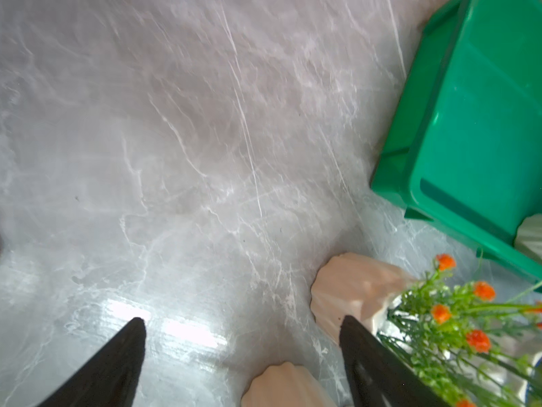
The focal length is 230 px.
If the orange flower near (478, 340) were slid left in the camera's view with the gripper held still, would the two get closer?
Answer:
Yes
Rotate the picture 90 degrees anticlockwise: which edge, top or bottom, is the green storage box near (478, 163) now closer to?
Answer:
Top
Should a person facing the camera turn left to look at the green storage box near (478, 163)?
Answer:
Yes
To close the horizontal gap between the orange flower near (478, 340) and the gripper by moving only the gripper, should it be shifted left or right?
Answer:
Right
